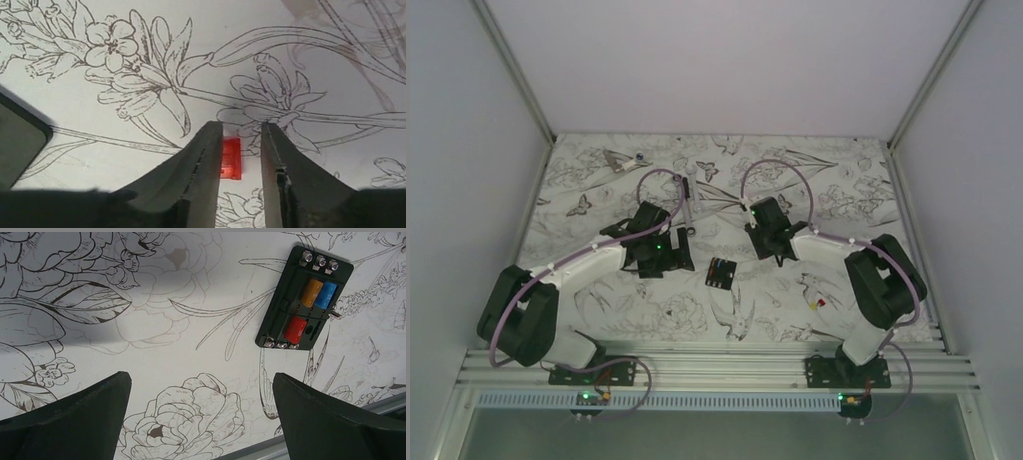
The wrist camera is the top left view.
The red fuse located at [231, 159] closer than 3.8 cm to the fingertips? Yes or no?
yes
